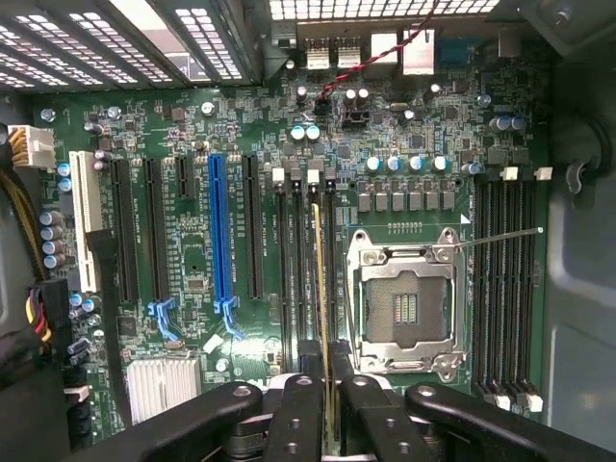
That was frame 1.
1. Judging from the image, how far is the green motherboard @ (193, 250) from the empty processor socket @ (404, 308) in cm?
About 14.3 cm.
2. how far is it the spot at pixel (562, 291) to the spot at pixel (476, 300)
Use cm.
About 5.3 cm.
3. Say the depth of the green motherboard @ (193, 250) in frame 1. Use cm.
About 24.6 cm.
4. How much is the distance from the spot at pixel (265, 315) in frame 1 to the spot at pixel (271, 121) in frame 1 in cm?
About 12.5 cm.
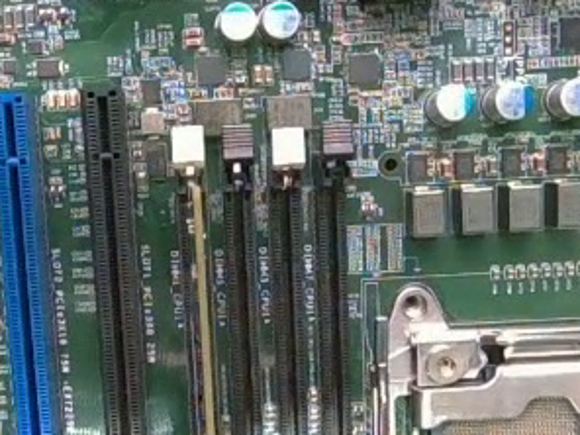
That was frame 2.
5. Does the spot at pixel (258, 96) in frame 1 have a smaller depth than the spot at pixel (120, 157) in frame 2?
No.
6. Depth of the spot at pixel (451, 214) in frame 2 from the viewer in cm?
About 18.3 cm.
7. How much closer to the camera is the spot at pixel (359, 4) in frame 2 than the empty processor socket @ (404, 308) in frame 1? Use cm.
6.8 cm.
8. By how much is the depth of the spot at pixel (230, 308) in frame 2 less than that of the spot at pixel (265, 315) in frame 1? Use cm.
7.0 cm.
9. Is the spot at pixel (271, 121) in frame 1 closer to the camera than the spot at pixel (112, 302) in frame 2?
No.
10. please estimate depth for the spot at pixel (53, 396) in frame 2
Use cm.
About 17.3 cm.
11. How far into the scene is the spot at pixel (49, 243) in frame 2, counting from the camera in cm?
About 17.5 cm.
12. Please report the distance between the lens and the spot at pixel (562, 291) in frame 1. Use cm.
About 23.7 cm.
